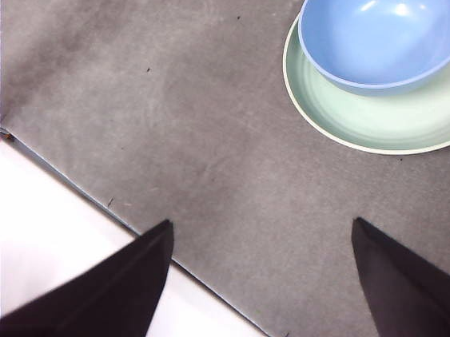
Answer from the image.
**Someone sharing the camera's viewpoint is told to glance toward the blue bowl at (386, 19). With 12 o'clock straight ahead, should they glance nearer 3 o'clock or 9 o'clock?
A: 9 o'clock B: 3 o'clock**
B

**If someone looks at a mirrored copy of this photo, which side, right or left, should they search for the green plate at (434, 116)?
A: right B: left**
B

